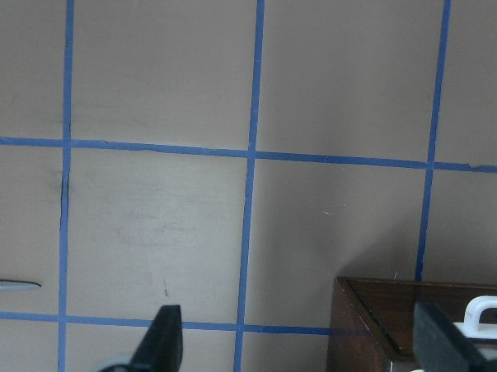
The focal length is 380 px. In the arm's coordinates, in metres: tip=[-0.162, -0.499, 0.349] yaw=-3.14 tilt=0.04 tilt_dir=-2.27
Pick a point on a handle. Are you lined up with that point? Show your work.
Handle: at (471, 328)
Going straight down, the gripper lands at: (268, 199)
Offset right in the image ≈ 0.186 m
Offset up in the image ≈ -0.102 m
Image right, in the arm's axes = (cos(yaw), sin(yaw)) = (cos(-3.14), sin(-3.14)) = (-1.000, -0.002)
Image up, in the arm's axes = (-sin(yaw), cos(yaw)) = (0.002, -1.000)
Move = offset right · image right + offset up · image up = 0.186 · (-1.000, -0.002) + (-0.102) · (0.002, -1.000) = (-0.186, 0.102) m
Target = tip + move = (-0.162, -0.499) + (-0.186, 0.102) = (-0.348, -0.397) m
Length of the move = √((-0.186)² + 0.102²) = 0.212 m
Lined up (within 0.02 m)? 0.212 ≥ 0.02, so no
